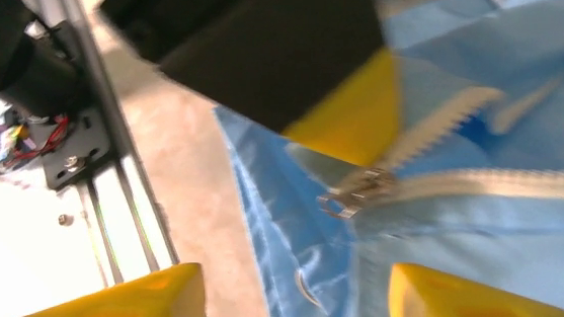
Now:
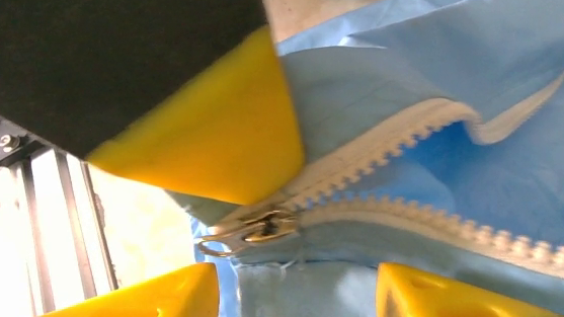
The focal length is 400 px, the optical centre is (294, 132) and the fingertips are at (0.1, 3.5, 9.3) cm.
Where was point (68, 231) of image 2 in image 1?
[136, 237]
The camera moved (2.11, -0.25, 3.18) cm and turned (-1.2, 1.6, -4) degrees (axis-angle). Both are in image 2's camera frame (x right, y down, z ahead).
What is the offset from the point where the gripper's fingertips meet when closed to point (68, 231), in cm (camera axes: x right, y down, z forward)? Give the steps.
In image 1: (136, 237)
Lens distortion: small
With the camera's turn undone = (136, 237) rotated by (1.2, -1.6, 4) degrees = (117, 218)
Parallax in x = 117 − 68 = 49 px
Pixels from centre = 117 − 294 = -177 px
Depth = (focal length × move right − pixels from centre × move ahead) ÷ parallax = (400 × 2.11 − (-177) × 3.18) ÷ 49 = (844 − (-562.86)) ÷ 49 = 1406.86 ÷ 49 = 28.7 cm
Right of the camera ≈ -16.4 cm
Down from the camera ≈ 7.2 cm
Offset = (right, down, depth) − fingertips = (-16.4, 7.2, 28.7) − (0.1, 3.5, 9.3) = (-16.5, 3.7, 19.4) cm
Between the fingers? no
